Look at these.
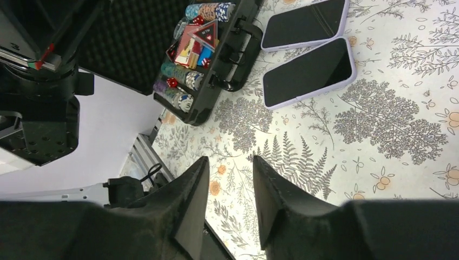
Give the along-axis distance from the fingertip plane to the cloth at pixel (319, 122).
0.151 meters.
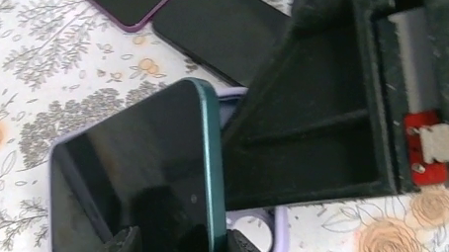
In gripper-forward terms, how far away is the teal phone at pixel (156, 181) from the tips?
0.023 meters.
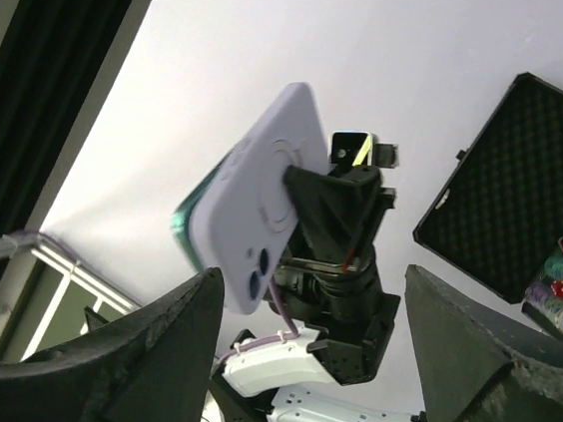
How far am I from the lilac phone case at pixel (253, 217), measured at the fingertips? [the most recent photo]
0.092 meters.
